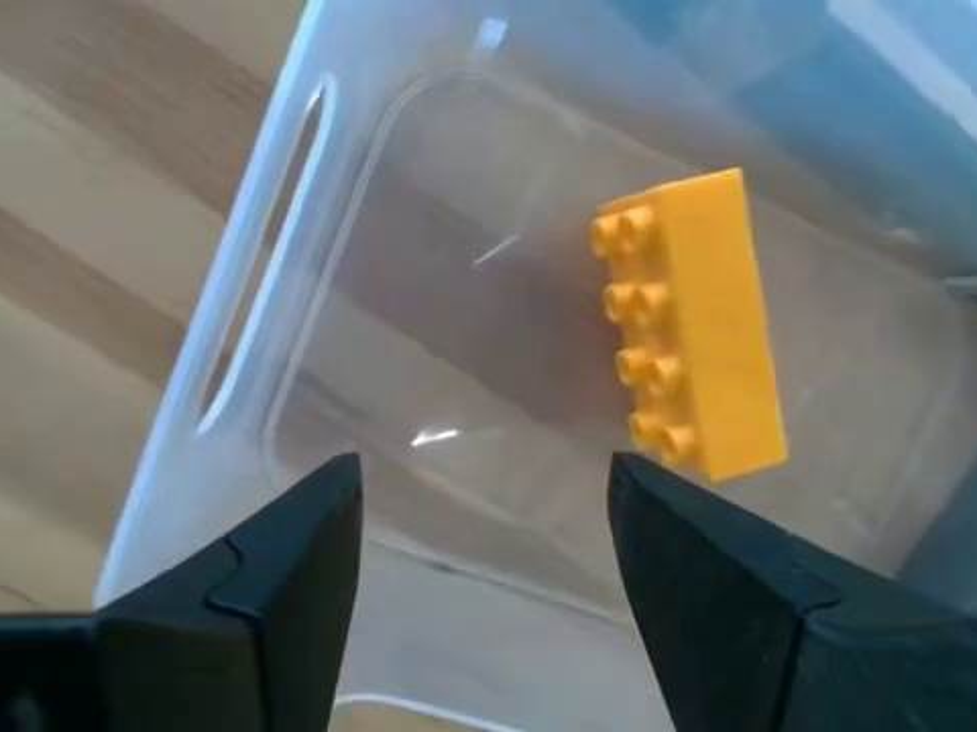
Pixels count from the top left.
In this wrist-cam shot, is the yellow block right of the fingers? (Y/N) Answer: Y
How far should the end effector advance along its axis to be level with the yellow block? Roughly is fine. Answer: 4 cm more.
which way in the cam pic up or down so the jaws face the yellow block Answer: Go up to aim at the yellow block.
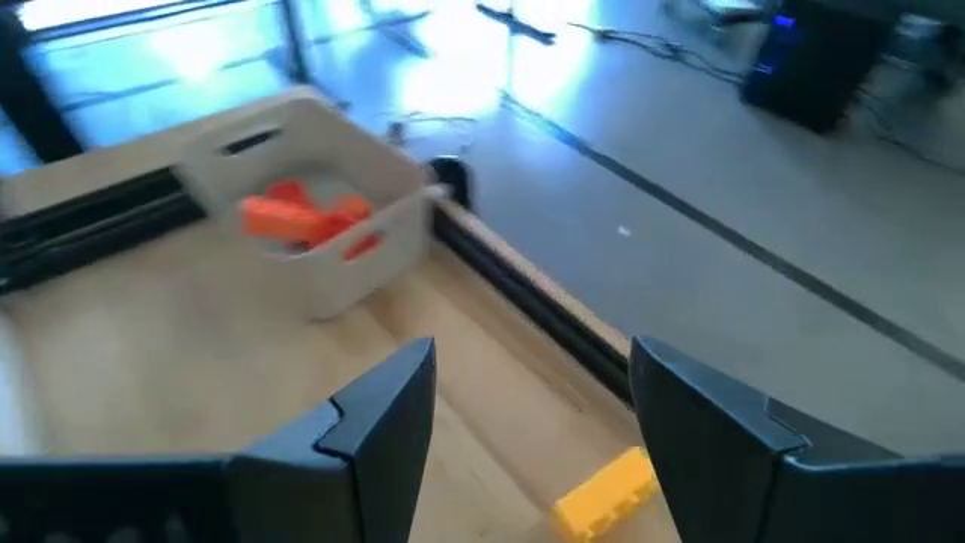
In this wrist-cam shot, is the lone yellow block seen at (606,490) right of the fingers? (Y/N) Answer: Y
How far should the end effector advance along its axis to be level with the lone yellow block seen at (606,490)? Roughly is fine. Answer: 12 cm more.
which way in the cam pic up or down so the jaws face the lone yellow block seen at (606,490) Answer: Go down to aim at the lone yellow block seen at (606,490).
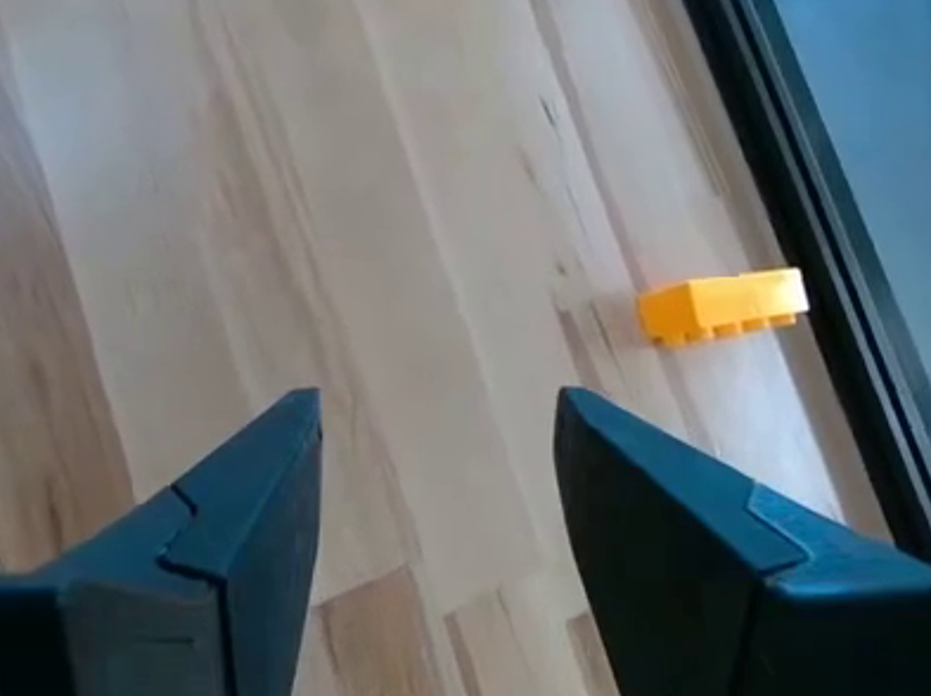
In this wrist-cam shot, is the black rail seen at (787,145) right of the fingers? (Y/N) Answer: Y
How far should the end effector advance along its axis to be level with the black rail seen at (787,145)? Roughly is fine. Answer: 28 cm more.
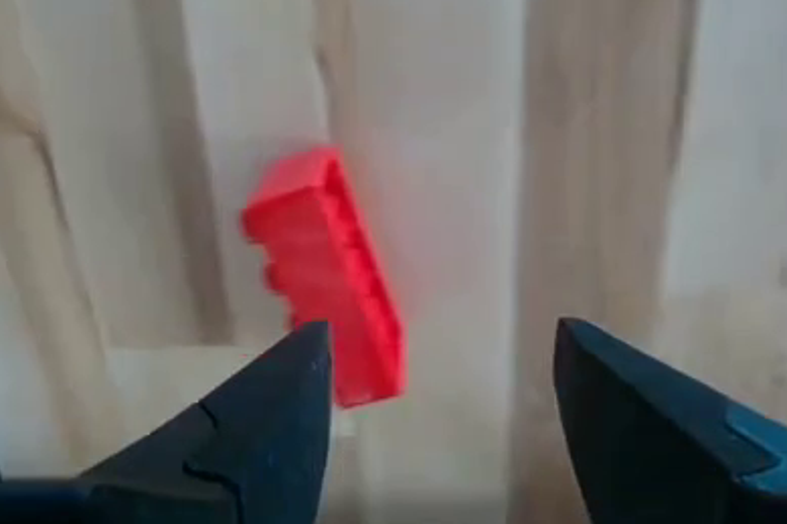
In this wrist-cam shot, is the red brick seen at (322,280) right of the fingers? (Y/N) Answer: N
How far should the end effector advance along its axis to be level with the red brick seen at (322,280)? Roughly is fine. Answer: 5 cm more.
